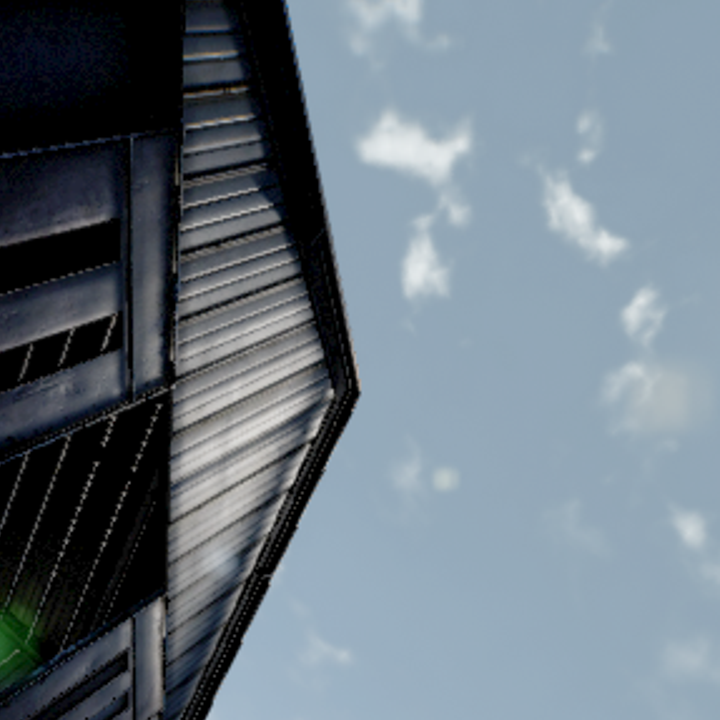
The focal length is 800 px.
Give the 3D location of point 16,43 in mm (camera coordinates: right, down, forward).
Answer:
(-4447, -3869, 11110)

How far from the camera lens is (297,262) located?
56.2 ft

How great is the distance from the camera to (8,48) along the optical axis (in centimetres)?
1104

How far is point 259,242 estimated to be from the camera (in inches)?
626

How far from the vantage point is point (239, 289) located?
15972mm

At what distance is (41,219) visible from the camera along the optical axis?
1156 centimetres

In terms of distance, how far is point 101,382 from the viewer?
13.7 metres

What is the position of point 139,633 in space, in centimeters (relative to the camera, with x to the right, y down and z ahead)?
(-525, 640, 1770)

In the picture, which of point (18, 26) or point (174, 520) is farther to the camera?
point (174, 520)

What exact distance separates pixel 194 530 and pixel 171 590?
5.56ft

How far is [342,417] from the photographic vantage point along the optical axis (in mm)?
21252

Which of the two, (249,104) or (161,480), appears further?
(161,480)

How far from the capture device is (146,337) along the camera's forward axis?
46.4 ft

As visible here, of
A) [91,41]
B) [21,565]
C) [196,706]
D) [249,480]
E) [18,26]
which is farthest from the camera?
[21,565]

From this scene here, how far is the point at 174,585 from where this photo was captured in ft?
60.4

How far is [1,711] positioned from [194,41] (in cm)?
1258

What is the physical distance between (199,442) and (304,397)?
3.53m

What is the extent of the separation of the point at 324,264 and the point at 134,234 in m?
5.49

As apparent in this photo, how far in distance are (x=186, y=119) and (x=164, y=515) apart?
26.3 feet

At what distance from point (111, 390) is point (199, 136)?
436 centimetres

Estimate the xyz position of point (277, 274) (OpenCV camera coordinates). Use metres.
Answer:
(-1.77, -1.55, 16.76)

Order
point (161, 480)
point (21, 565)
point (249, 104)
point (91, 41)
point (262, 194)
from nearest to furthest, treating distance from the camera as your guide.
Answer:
1. point (91, 41)
2. point (249, 104)
3. point (262, 194)
4. point (161, 480)
5. point (21, 565)
